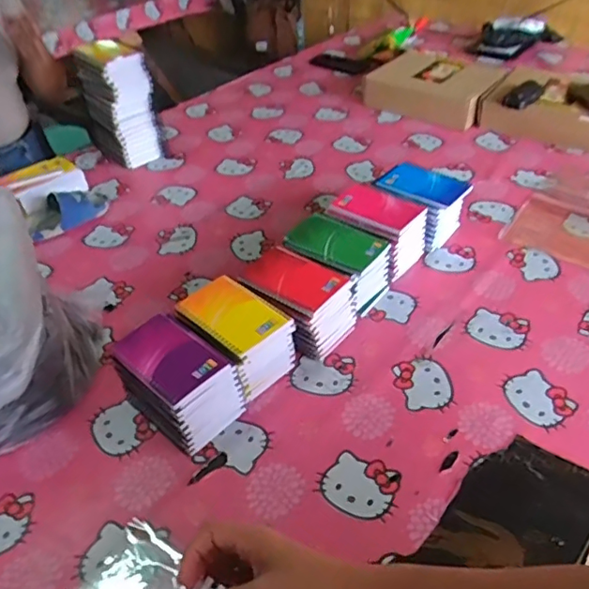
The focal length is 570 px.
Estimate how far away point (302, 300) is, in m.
0.735
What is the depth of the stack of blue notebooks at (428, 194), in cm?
95.5
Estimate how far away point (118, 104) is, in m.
1.145
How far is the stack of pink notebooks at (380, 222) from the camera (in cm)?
91.3
